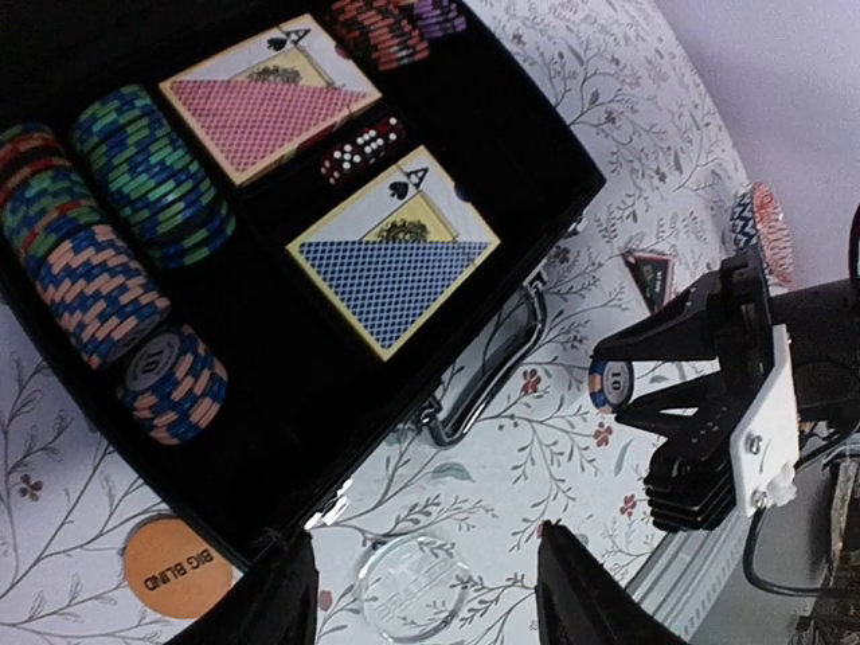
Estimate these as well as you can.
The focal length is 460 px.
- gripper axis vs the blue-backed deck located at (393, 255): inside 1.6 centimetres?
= Nope.
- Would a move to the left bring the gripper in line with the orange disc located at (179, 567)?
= Yep.
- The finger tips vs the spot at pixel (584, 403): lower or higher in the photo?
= Lower.
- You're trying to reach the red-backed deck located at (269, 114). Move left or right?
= left
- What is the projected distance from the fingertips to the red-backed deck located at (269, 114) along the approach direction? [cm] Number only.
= 14.3
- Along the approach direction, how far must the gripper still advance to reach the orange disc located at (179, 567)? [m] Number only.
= 0.032
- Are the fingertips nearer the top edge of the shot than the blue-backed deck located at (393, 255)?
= Nope.
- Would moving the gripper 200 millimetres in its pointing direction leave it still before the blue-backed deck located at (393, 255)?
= Nope.
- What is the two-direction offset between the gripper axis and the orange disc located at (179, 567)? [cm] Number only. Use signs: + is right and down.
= [-10.6, 7.7]
